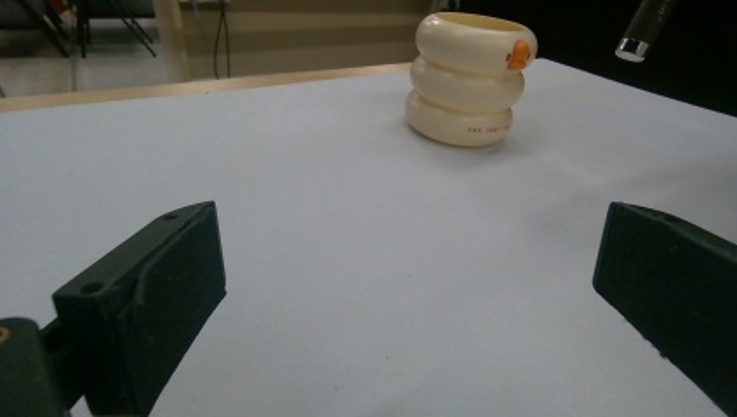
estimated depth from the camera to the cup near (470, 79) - 0.304m
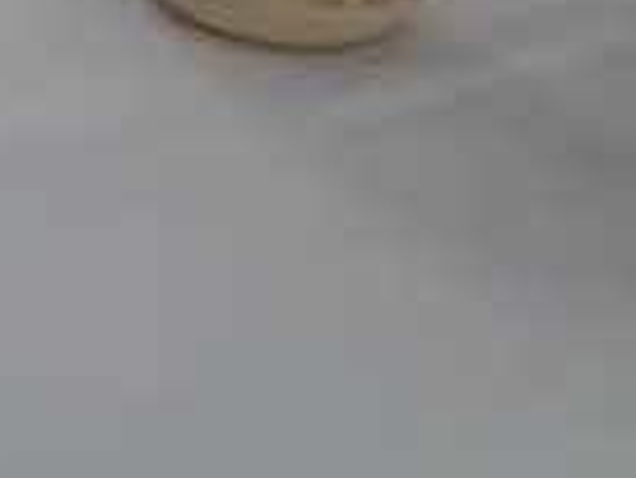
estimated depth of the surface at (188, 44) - 0.332m
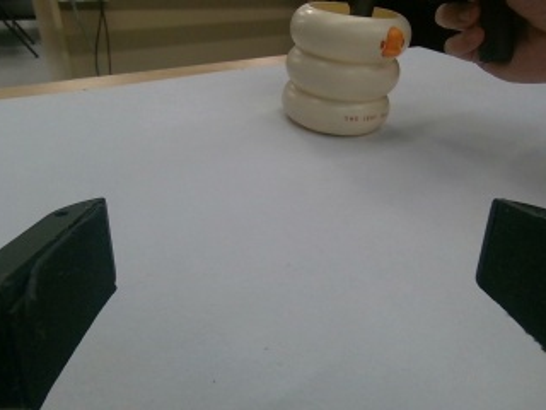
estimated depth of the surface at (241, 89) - 0.416m
